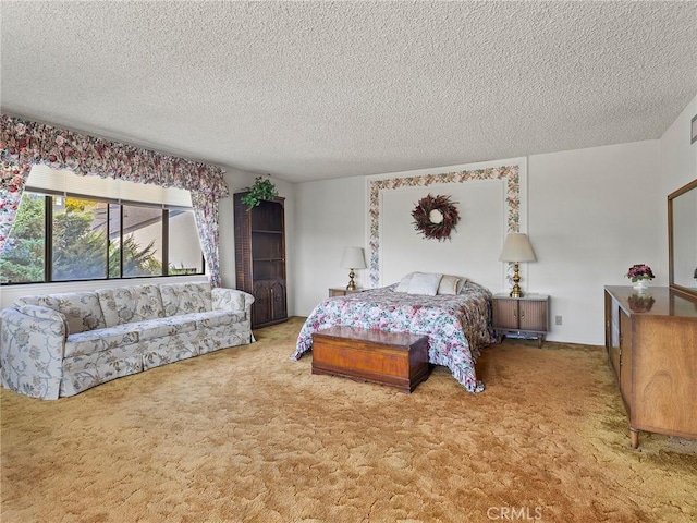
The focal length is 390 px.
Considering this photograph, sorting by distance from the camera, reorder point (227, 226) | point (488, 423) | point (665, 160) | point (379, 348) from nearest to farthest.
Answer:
point (488, 423)
point (379, 348)
point (665, 160)
point (227, 226)

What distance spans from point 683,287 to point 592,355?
1.26m

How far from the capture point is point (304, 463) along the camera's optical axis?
6.87ft

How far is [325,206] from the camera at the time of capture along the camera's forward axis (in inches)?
259

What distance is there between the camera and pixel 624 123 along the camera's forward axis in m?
3.71

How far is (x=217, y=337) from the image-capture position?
14.5 ft

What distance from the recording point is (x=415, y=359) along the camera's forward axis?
128 inches

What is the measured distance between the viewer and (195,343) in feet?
13.7

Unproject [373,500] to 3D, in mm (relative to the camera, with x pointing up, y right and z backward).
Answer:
(-1100, 113, -1784)

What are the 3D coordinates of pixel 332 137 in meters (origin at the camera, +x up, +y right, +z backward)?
(1.31, -0.17, -4.11)

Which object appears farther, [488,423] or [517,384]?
[517,384]

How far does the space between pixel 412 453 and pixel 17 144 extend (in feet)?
13.0

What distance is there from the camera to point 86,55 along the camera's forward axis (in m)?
2.35

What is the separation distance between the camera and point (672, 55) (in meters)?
2.39

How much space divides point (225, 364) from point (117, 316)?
1.22 meters

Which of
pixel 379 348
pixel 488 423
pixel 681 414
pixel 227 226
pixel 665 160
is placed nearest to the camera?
pixel 681 414

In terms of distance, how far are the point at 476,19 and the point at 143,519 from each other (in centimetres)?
285

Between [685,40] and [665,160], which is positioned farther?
[665,160]

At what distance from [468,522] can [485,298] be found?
11.0 feet

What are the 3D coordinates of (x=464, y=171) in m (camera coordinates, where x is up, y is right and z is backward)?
(1.24, 1.60, -5.34)

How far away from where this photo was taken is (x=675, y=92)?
9.70ft

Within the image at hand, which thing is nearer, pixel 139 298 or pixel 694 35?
pixel 694 35

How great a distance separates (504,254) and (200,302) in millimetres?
3726
